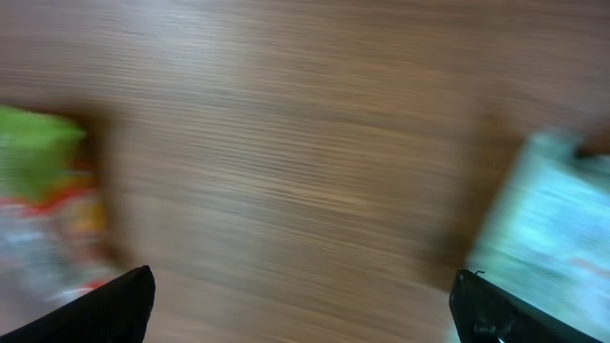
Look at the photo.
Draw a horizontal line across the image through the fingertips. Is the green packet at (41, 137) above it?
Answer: Yes.
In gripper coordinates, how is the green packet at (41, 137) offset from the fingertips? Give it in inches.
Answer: 6.3 inches left, 0.5 inches up and 4.1 inches forward.
